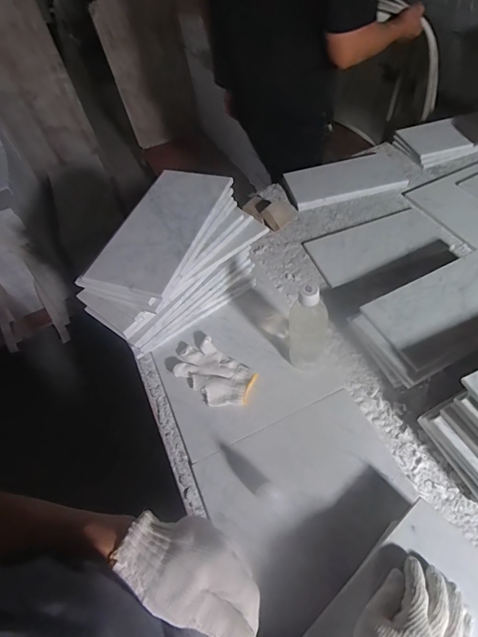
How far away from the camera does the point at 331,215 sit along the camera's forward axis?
948mm

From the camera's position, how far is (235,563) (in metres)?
0.308

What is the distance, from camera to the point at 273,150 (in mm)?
1217

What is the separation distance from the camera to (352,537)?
0.514 metres

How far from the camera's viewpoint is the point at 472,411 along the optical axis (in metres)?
0.505

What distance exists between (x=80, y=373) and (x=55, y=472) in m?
0.567

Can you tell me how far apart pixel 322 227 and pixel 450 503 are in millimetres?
646

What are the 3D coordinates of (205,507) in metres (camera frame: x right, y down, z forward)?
(-0.054, 0.302, 0.579)

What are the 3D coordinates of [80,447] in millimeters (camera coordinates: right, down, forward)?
(-864, 702, 1973)

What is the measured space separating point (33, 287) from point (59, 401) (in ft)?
2.049

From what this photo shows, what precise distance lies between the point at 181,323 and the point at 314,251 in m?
0.366

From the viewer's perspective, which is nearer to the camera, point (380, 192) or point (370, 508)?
point (370, 508)

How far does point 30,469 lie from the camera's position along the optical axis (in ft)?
6.134

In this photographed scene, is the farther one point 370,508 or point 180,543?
point 370,508

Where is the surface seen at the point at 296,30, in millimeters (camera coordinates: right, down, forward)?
(155, -778, 977)

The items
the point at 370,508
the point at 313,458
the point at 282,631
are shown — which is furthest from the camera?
the point at 313,458

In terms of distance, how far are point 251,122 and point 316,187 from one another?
0.378 metres

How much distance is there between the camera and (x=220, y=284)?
0.769 meters

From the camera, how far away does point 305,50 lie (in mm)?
1003

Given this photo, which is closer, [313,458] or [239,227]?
[313,458]

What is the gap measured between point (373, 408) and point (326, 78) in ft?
3.103

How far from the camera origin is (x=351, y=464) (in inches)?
22.87

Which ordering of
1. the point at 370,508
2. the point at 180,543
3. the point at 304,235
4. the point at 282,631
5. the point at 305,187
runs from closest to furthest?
1. the point at 180,543
2. the point at 282,631
3. the point at 370,508
4. the point at 304,235
5. the point at 305,187
